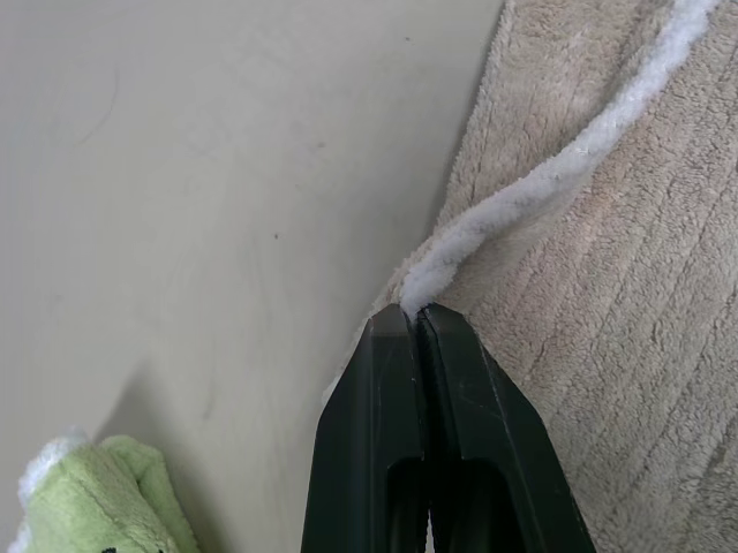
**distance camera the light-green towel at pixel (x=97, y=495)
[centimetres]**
Around 18.2 cm.

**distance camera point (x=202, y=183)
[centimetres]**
Around 23.6 cm.

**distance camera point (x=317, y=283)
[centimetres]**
Around 18.6 cm.

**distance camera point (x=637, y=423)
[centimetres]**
Around 9.9 cm.

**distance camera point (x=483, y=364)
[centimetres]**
Around 7.1 cm.

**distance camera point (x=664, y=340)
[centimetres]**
Around 9.8 cm.

